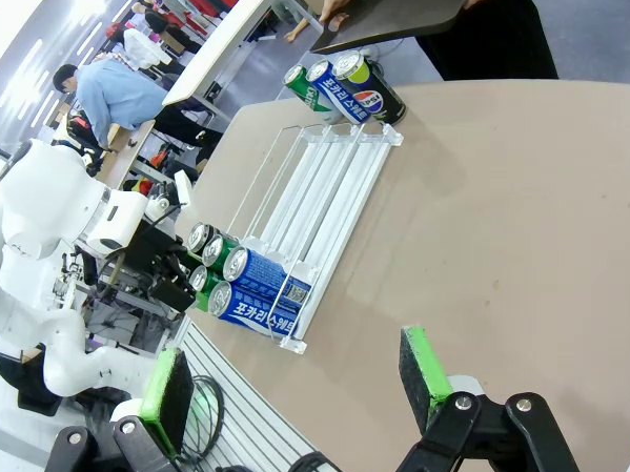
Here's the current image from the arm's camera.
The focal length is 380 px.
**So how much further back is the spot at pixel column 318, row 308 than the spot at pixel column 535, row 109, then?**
4.8 in

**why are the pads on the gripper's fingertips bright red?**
they aren't red, the fingertip pads are green and black.

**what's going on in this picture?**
a robot gripper is over a beige table holding a white rack with drink cans at both ends, with a white robot arm and people working in the background.

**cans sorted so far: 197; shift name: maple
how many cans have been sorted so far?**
197 cans have been sorted so far.

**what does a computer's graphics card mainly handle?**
rendering images for the display

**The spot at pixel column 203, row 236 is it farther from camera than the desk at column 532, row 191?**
Yes

